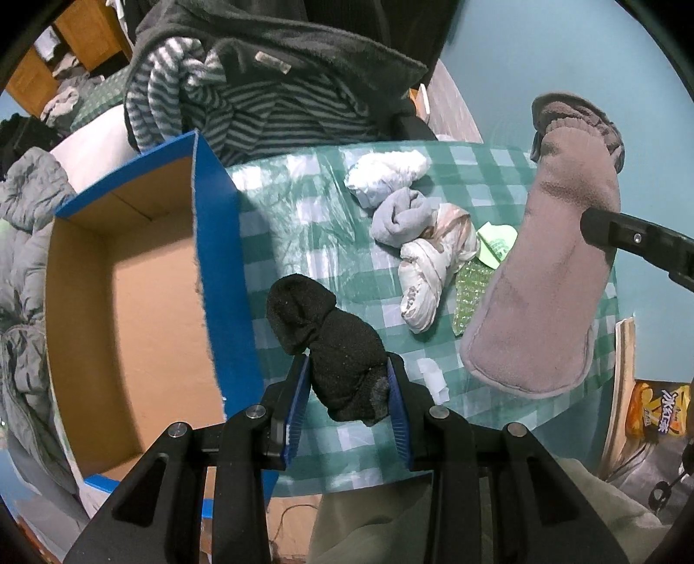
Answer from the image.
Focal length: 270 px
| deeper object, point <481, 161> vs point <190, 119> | point <190, 119> |
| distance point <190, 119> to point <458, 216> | 46.6 cm |
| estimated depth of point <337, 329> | 11.8 cm |
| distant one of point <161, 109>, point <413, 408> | point <161, 109> |
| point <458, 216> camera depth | 24.3 cm |
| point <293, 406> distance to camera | 8.1 cm |
